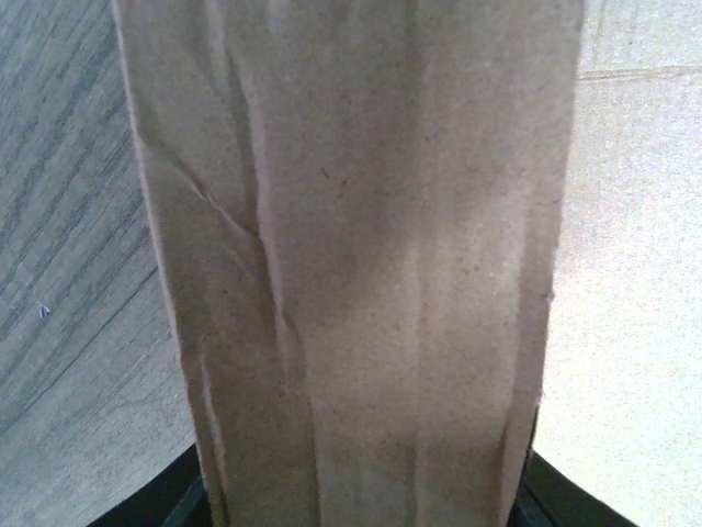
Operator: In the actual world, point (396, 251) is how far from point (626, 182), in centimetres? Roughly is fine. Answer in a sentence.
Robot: I'd say 11cm.
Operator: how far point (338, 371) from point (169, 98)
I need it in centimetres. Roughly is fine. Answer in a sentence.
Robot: It comes to 4cm.
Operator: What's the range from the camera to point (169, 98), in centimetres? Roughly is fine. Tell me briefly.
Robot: 5cm.
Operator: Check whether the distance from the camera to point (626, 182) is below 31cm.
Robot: Yes.
